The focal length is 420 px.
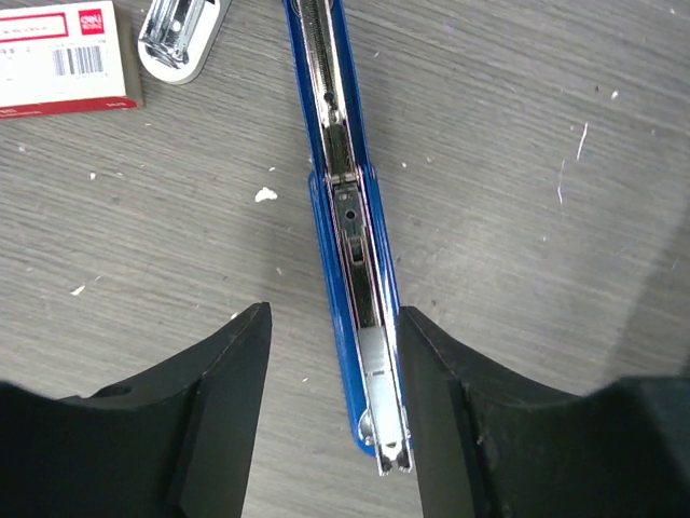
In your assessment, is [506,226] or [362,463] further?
[362,463]

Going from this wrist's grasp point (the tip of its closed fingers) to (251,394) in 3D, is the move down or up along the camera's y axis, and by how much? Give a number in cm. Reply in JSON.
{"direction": "down", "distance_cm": 1.9}

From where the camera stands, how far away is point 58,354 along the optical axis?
0.713ft

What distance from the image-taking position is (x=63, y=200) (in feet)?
0.67

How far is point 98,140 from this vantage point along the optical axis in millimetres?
198

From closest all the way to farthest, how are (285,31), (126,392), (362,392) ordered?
(126,392) → (285,31) → (362,392)

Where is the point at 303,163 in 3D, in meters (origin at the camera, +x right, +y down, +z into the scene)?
(-0.017, -0.048, 0.201)

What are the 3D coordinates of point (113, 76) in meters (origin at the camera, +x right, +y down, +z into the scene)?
(-0.095, -0.079, 0.176)

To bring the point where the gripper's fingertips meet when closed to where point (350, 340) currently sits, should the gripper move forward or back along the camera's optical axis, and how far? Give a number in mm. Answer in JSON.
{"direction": "forward", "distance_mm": 54}

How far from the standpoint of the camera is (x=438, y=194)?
8.05 inches

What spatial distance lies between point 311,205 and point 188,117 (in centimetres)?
7.0

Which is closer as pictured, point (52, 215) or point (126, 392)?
point (126, 392)

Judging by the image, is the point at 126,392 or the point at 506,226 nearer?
the point at 126,392

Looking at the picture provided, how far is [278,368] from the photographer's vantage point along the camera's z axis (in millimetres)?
220

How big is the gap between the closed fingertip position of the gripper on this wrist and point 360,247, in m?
0.04

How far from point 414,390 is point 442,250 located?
0.10 m

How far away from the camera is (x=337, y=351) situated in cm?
21.3

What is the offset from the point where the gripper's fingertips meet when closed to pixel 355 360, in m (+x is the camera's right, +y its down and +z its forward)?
(0.010, 0.029, 0.057)

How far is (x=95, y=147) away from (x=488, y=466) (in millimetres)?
211

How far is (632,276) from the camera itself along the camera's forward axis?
213 millimetres

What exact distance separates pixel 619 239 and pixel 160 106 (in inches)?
9.11

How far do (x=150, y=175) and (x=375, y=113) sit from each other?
0.363 ft

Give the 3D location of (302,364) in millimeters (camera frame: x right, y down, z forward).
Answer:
(-19, 52, 220)

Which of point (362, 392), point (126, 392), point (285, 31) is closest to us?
point (126, 392)

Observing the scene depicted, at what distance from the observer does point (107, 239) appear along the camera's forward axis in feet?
0.68

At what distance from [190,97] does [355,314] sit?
12.5 cm

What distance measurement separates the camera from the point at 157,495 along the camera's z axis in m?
0.07
